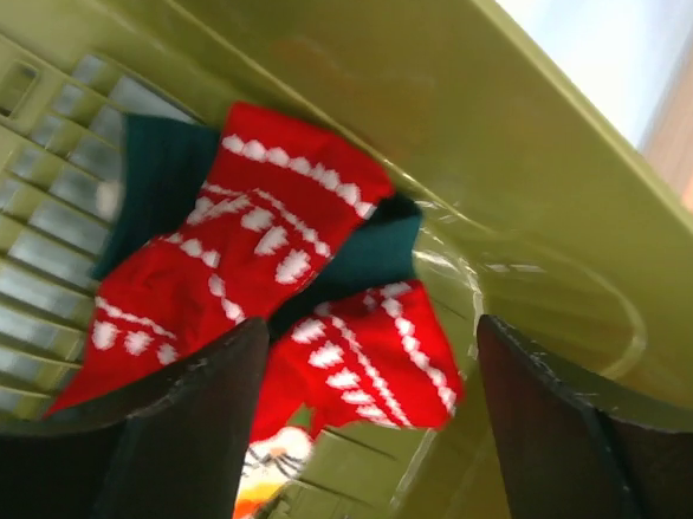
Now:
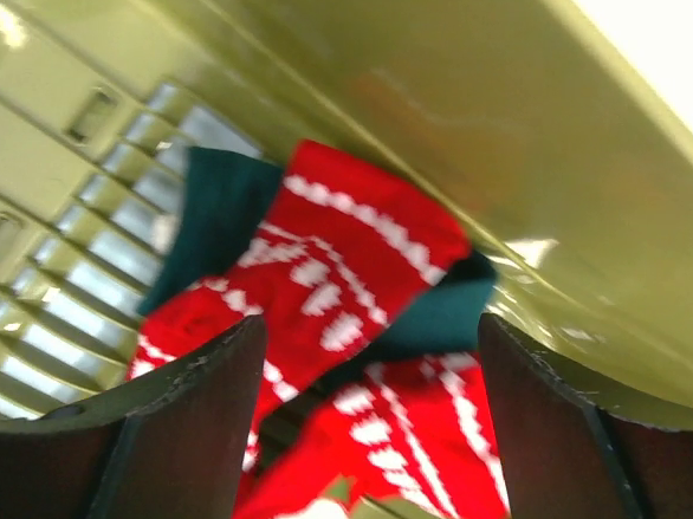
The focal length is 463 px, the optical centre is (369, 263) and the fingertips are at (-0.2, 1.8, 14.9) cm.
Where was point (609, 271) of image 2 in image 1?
[516, 202]
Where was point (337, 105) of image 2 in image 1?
[266, 69]
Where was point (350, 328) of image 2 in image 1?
[300, 262]
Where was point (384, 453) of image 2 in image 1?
[340, 375]
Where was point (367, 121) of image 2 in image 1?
[293, 82]
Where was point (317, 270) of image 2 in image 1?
[263, 216]
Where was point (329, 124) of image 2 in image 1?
[258, 87]
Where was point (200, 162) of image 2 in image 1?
[138, 130]
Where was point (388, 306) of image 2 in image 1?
[330, 240]
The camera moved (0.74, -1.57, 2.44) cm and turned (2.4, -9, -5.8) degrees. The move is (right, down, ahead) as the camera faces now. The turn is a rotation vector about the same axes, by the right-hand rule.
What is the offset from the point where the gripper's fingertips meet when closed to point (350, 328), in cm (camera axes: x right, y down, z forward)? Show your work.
Match in image 1: (300, 262)
Lens distortion: small
Without the rotation = (300, 262) rotated by (-2.4, 9, 5.8) degrees = (373, 278)
Shift in y = 278 - 328 = -50 px
Pixels from centre = 278 - 263 = 15 px
Depth = (focal length × move down - pixels from centre × move ahead) / shift = (463 × (-1.57) - 15 × 2.44) / (-50) = (-726.91 - 36.6) / (-50) = -763.51 / (-50) = 15.3 cm
Right of the camera = (x - centre x) × depth / focal length = (350 - 369) × 15.3 / 463 = -0.6 cm
Down from the camera = (y - centre y) × depth / focal length = (328 - 263) × 15.3 / 463 = 2.1 cm
Offset = (right, down, depth) - fingertips = (-0.6, 2.1, 15.3) - (-0.2, 1.8, 14.9) = (-0.4, 0.3, 0.4) cm
Would closing now pinch that exact spot? yes
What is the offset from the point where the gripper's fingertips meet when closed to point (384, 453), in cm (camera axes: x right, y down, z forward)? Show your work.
Match in image 1: (340, 375)
Lens distortion: small
Without the rotation = (340, 375) rotated by (-2.4, 9, 5.8) degrees = (401, 396)
Shift in y = 396 - 453 = -57 px
Pixels from centre = 396 - 263 = 133 px
Depth = (focal length × move down - pixels from centre × move ahead) / shift = (463 × (-1.57) - 133 × 2.44) / (-57) = (-726.91 - 324.52) / (-57) = -1051.43 / (-57) = 18.4 cm
Right of the camera = (x - centre x) × depth / focal length = (384 - 369) × 18.4 / 463 = 0.6 cm
Down from the camera = (y - centre y) × depth / focal length = (453 - 263) × 18.4 / 463 = 7.6 cm
Offset = (right, down, depth) - fingertips = (0.6, 7.6, 18.4) - (-0.2, 1.8, 14.9) = (0.8, 5.8, 3.5) cm
Would closing now pinch that exact spot? no
